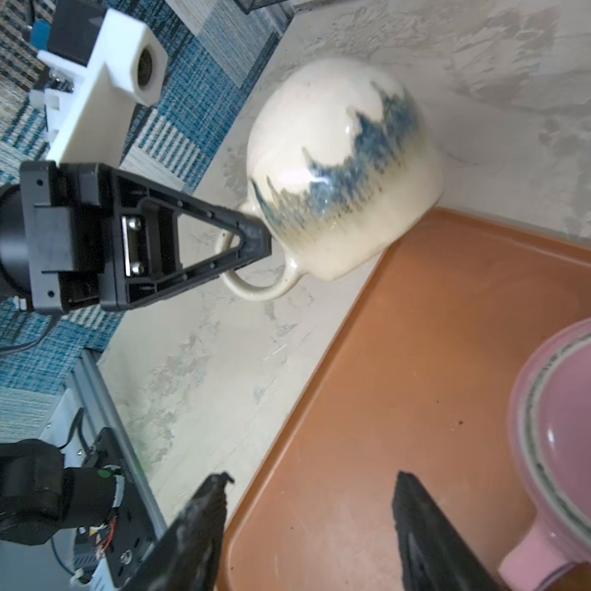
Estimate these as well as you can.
1. On the horizontal interval spanning the centers of the pink handle and the cream mug, which end, right or left, is the cream mug at?
left
2. Approaching the pink handle to sweep it over to the cream mug: come at it from the left or right, in camera terms?
right
3. Which of the cream mug or the pink handle has the larger y coordinate if y increases upward in the image?
the cream mug
